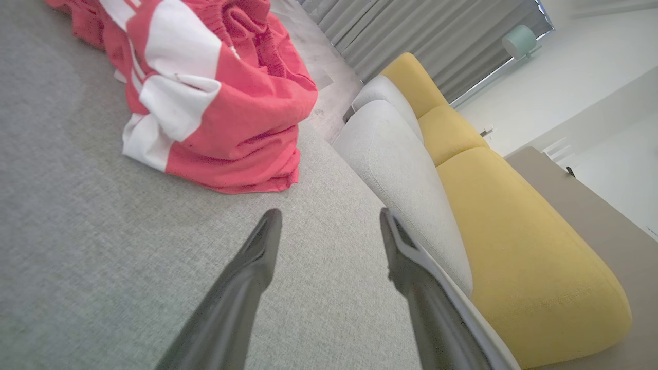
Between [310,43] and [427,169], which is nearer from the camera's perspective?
[427,169]

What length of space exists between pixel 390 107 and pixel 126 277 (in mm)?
1473

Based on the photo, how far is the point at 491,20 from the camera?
9.245ft

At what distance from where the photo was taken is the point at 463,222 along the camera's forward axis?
1.087 metres

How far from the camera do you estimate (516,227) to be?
2.933ft

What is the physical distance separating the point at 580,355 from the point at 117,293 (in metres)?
1.149

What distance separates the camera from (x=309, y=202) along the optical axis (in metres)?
0.267

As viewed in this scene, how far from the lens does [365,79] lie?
3.384m

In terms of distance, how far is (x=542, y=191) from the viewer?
132.5 centimetres

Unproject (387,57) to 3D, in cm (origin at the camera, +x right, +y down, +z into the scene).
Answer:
(75.4, -179.7, 320.5)

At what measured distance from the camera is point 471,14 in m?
2.828

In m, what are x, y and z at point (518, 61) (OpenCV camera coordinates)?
(2.158, -1.537, 2.766)

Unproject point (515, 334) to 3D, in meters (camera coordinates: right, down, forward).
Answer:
(0.555, 0.410, 0.724)

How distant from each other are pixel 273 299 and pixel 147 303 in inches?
3.01

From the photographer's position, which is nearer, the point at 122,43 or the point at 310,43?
the point at 122,43

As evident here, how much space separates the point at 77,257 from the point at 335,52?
349.0 cm

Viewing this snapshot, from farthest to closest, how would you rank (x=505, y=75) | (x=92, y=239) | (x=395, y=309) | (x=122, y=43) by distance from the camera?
(x=505, y=75), (x=395, y=309), (x=122, y=43), (x=92, y=239)

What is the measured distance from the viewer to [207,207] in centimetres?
17.8

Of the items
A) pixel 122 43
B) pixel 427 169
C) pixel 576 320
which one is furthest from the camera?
pixel 427 169

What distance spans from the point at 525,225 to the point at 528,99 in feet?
5.866

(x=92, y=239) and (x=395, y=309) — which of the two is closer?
(x=92, y=239)

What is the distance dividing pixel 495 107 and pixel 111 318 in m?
2.953

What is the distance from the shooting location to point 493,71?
307.3 cm
